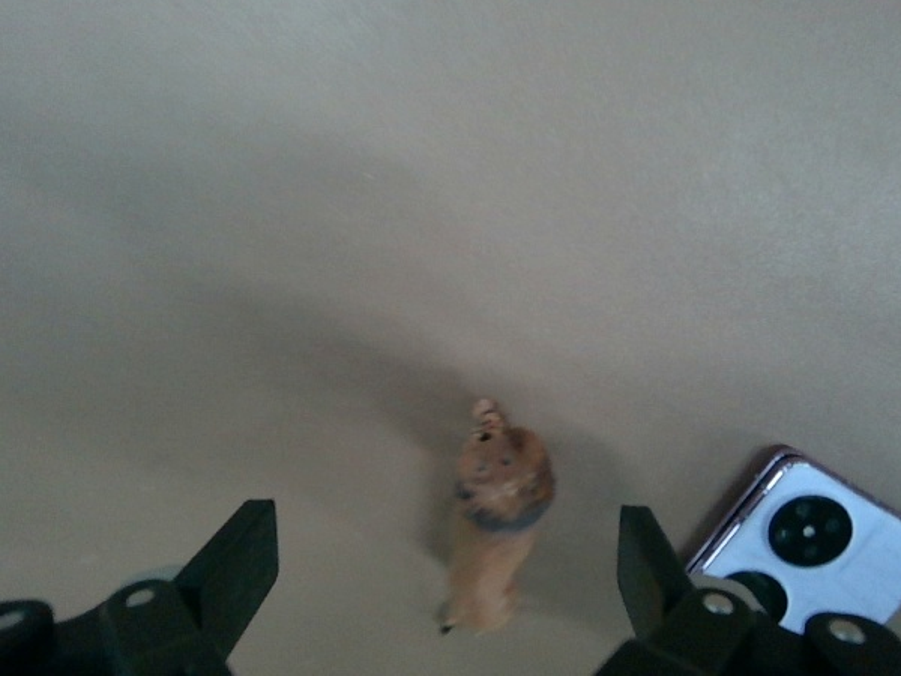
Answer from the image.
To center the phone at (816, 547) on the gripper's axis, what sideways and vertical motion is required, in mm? 141 mm right / 32 mm down
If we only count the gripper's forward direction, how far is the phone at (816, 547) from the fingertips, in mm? 61 mm
